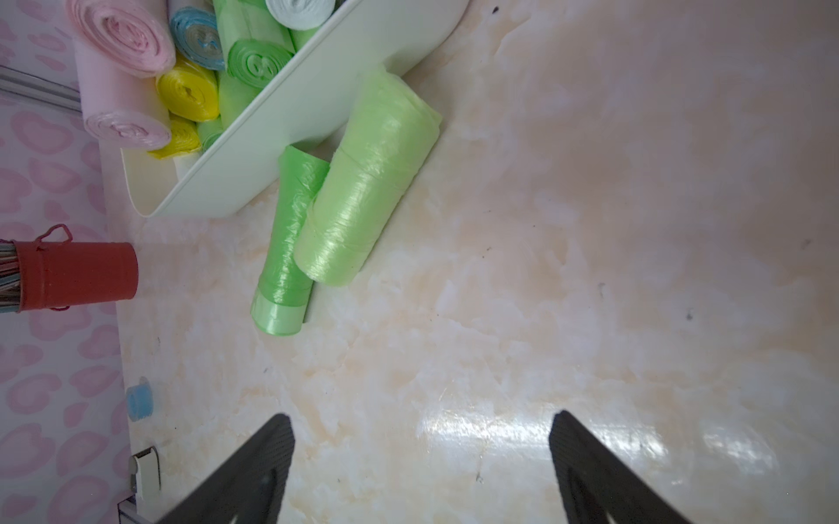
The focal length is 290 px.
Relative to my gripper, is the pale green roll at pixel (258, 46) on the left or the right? left
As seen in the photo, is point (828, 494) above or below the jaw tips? Below
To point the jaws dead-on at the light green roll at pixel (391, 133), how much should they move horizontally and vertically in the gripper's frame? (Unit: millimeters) 16 left, 74 up
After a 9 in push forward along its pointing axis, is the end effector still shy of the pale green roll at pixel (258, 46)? No
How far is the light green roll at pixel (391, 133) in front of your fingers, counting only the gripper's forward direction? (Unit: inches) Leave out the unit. 5.0
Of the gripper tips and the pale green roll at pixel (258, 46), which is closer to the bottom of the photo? The gripper tips
